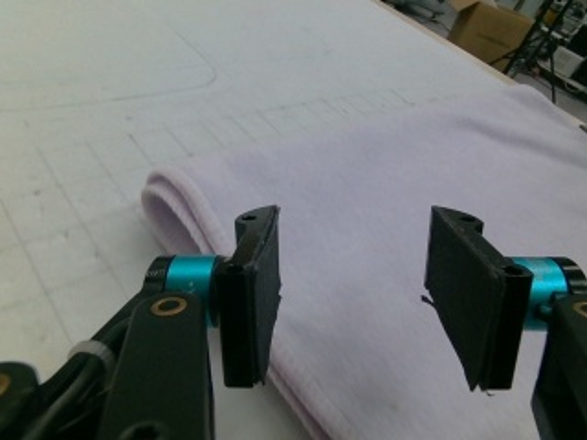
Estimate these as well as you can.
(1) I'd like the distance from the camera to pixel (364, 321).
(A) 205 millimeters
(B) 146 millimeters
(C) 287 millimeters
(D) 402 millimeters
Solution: (B)
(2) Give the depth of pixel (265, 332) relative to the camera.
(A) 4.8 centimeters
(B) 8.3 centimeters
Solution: (B)
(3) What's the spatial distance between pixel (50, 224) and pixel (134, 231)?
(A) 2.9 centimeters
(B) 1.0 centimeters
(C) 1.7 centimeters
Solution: (A)
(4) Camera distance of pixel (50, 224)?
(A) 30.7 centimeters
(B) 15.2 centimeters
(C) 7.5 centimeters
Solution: (B)
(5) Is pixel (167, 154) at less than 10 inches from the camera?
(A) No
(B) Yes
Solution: (B)
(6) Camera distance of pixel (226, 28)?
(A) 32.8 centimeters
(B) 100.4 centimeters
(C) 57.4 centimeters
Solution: (A)
